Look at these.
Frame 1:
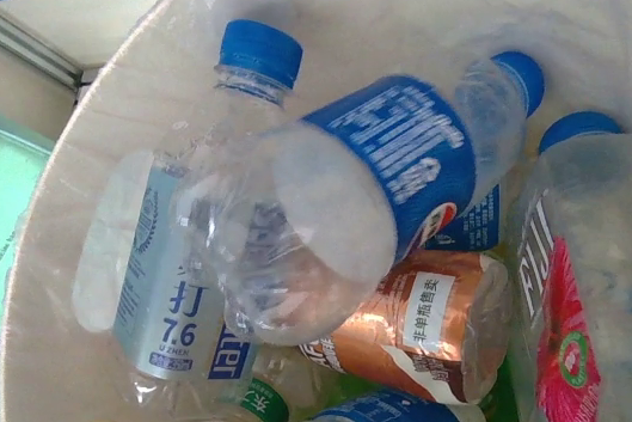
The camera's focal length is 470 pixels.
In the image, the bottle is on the left.
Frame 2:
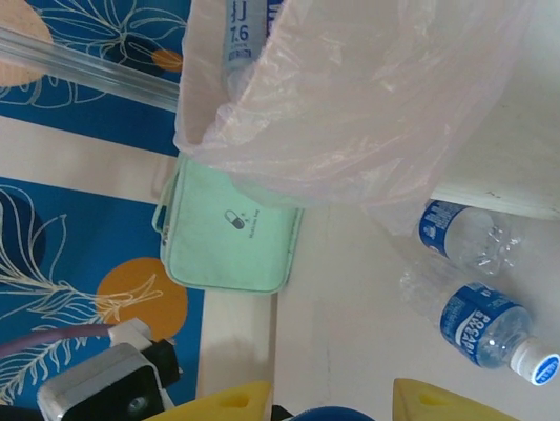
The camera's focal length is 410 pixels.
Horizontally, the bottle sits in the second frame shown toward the right.
